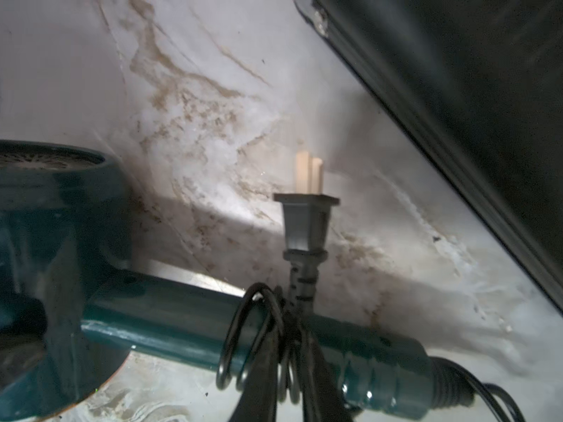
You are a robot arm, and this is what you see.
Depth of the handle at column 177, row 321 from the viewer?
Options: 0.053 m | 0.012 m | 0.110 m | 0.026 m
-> 0.110 m
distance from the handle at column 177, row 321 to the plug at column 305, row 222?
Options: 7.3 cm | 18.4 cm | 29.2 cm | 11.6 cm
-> 7.3 cm
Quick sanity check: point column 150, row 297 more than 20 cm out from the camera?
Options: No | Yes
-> No
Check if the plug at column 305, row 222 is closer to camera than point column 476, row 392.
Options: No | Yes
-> Yes
